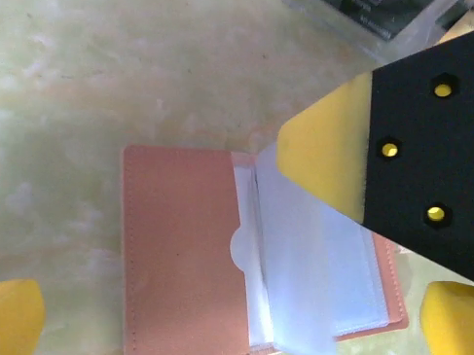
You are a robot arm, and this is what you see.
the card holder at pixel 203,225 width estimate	4.0 in
